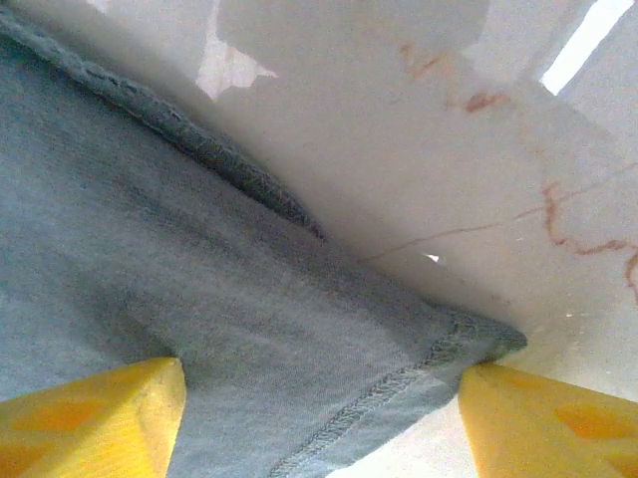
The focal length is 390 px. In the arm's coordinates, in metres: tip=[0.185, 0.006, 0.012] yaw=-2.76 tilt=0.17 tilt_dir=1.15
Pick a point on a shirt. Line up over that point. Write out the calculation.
Shirt: pixel (199, 299)
Going straight down, the gripper lands at: (322, 378)
Gap right in the image ≈ -0.025 m
Gap up in the image ≈ 0.025 m
Image right, in the arm's axes = (cos(yaw), sin(yaw)) = (cos(-2.76), sin(-2.76)) = (-0.928, -0.372)
Image up, in the arm's axes = (-sin(yaw), cos(yaw)) = (0.372, -0.928)
Move = gap right × image right + gap up × image up = -0.025 × (-0.928, -0.372) + 0.025 × (0.372, -0.928) = (0.033, -0.014) m
Goal = tip + move = (0.185, 0.006) + (0.033, -0.014) = (0.218, -0.008) m
Length of the move = √(0.033² + (-0.014)²) = 0.036 m
Lined up already (within 0.02 m)? 0.036 ≥ 0.02, so no
